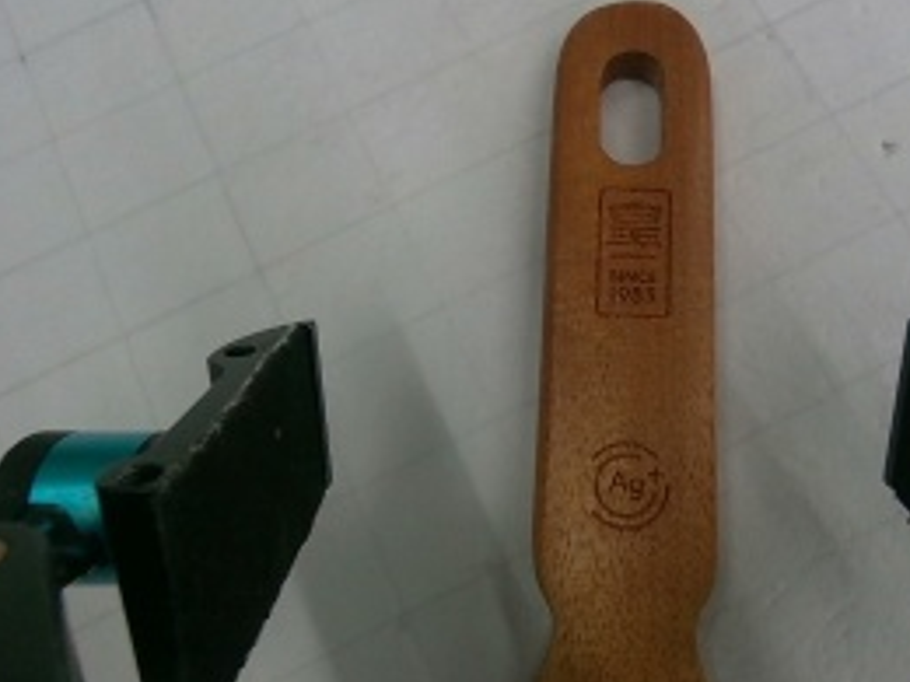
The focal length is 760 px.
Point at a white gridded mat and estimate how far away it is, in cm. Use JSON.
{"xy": [50, 141], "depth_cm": 13.1}
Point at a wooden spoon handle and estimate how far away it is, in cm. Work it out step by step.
Location: (628, 424)
Opposite edges: (540, 377), (715, 377)
Apparent span = 715 − 540 = 175 px
Physical span ≈ 2.4 cm
Distance = focal length × physical span / apparent span = 760 × 2.4 / 175 = 10.4 cm
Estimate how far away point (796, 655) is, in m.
0.10
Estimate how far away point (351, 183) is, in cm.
12.6
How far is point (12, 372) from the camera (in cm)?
12.1
